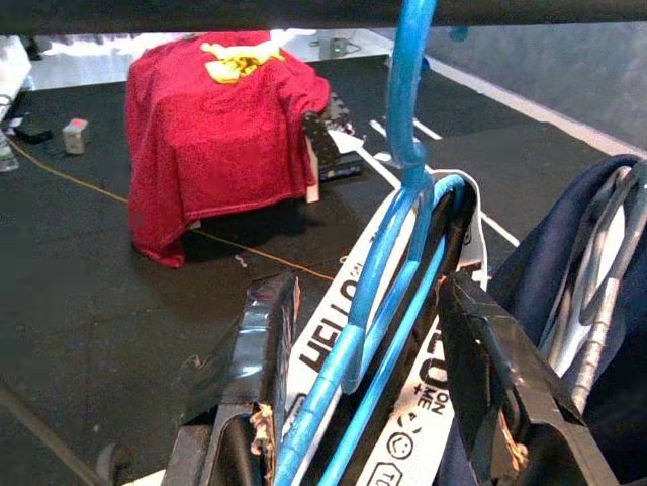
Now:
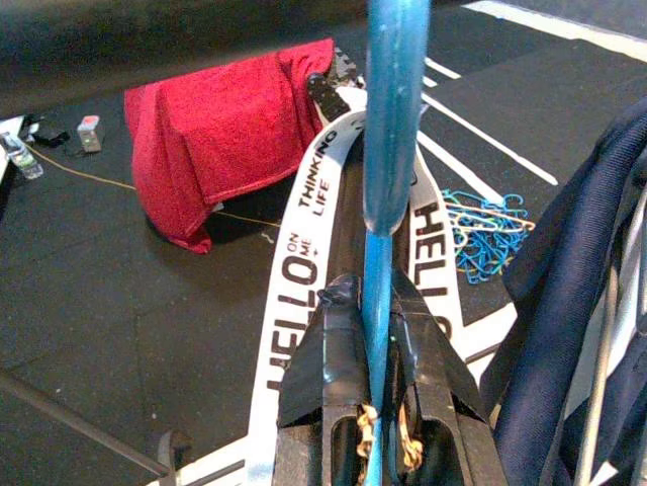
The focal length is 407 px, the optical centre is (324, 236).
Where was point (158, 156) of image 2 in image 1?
[147, 166]
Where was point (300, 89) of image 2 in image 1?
[295, 124]
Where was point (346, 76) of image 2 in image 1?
[338, 119]
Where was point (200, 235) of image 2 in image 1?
[174, 249]
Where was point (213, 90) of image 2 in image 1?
[211, 112]
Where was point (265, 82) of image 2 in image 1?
[262, 112]
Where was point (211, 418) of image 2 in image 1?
[158, 436]
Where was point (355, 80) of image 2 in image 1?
[344, 126]
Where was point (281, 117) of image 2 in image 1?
[273, 147]
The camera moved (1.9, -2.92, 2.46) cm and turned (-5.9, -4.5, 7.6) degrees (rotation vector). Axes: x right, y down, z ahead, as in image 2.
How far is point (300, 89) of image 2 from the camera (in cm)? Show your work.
Same point in image 1: (295, 124)
Lens distortion: small
With the camera's turn undone = (295, 124) rotated by (5.9, 4.5, -7.6) degrees = (309, 81)
Parallax in x = 309 - 300 = 9 px, too small to triangulate
Estimated depth ≈ 100.9 cm
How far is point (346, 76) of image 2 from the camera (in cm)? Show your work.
Same point in image 1: (338, 119)
Lens distortion: small
With the camera's turn undone = (338, 119) rotated by (5.9, 4.5, -7.6) degrees = (352, 69)
Parallax in y = 69 - 76 = -7 px, too small to triangulate
Estimated depth ≈ 107.0 cm
